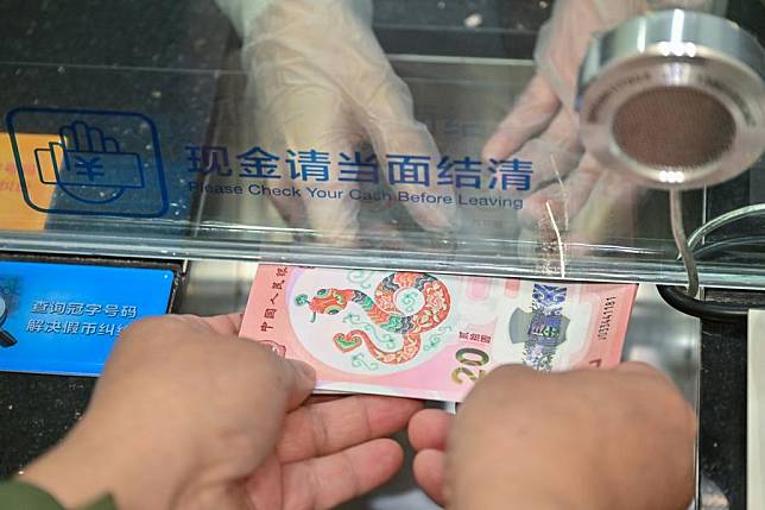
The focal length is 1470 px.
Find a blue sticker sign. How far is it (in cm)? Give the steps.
Position in the image: (92, 162)
Opposite edges: (11, 137), (166, 184)
Span in the image = sqrt((166 - 11)^2 + (184 - 137)^2) = 162 px
Physical span: about 6.2 cm
Depth = focal length * physical span / span in the image = 1470 * 6.2 / 162 = 56.3 cm
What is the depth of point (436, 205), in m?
0.564
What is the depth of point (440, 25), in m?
0.616
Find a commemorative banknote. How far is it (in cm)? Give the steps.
Position in the image: (430, 326)
Opposite edges: (245, 322), (626, 329)
Span in the image = sqrt((626 - 245)^2 + (329 - 322)^2) = 381 px
Physical span: about 14.7 cm
Depth = focal length * physical span / span in the image = 1470 * 14.7 / 381 = 56.7 cm
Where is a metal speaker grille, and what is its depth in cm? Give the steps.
Position in the image: (674, 128)
Opposite edges: (613, 126), (734, 130)
Span in the image = sqrt((734 - 613)^2 + (130 - 126)^2) = 121 px
Physical span: about 3.8 cm
Depth = focal length * physical span / span in the image = 1470 * 3.8 / 121 = 46.2 cm
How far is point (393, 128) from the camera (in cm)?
55.0
